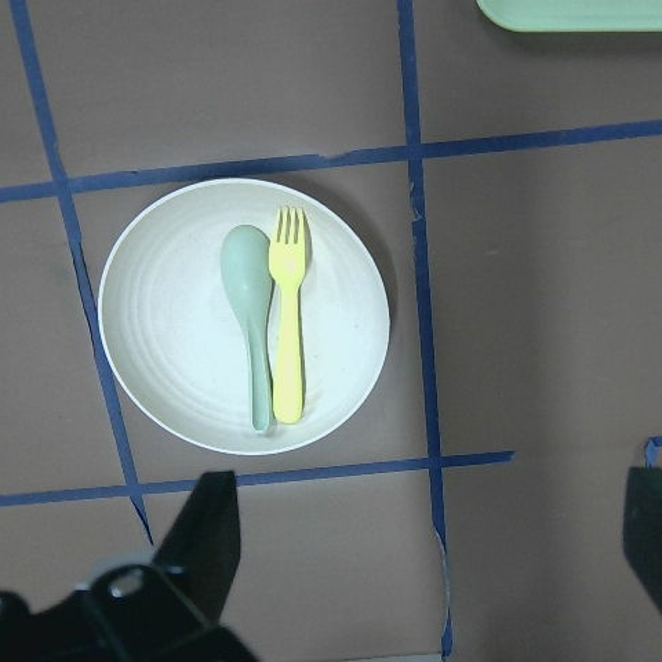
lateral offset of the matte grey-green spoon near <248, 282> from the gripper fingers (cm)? 11.0 centimetres left.
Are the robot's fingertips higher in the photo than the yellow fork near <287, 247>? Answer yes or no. No.
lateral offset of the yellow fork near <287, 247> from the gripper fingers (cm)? 8.2 centimetres left.
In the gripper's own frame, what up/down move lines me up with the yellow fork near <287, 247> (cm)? 3.5 centimetres up.
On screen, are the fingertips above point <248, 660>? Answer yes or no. Yes.
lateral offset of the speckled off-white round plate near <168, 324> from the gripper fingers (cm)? 17.2 centimetres left.
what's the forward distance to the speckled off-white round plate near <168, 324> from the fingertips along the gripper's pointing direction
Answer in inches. 11.9 inches.
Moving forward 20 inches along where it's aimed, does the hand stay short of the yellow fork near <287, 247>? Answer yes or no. No.
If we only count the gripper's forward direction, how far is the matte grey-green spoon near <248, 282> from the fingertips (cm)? 28.6 centimetres.
